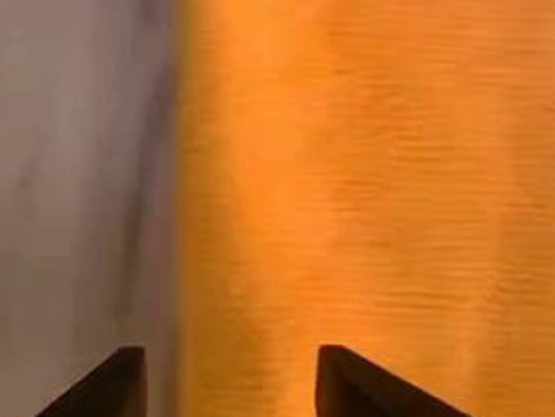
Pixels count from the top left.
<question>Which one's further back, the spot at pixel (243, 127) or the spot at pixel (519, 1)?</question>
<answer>The spot at pixel (519, 1)</answer>
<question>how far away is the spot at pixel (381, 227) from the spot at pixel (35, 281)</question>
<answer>7.0 cm</answer>
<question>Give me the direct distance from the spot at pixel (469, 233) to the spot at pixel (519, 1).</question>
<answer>4.9 cm</answer>
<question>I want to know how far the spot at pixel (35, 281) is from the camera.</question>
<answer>12.5 cm</answer>
